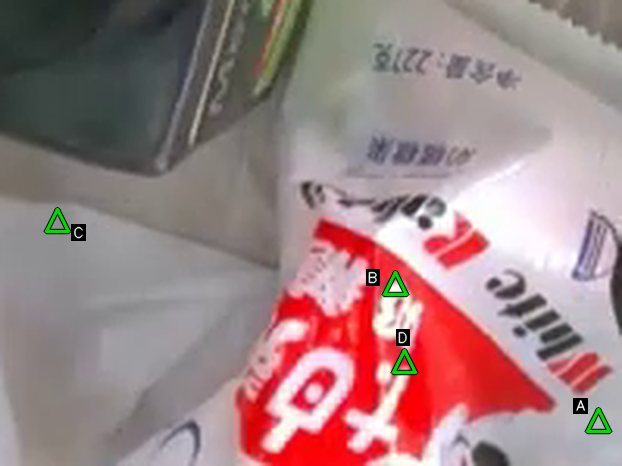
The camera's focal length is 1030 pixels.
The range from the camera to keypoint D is 17.1 centimetres.
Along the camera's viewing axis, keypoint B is 17.1 centimetres out.
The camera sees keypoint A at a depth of 21.1 centimetres.
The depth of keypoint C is 23.4 centimetres.
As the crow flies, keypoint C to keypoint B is 9.6 centimetres.
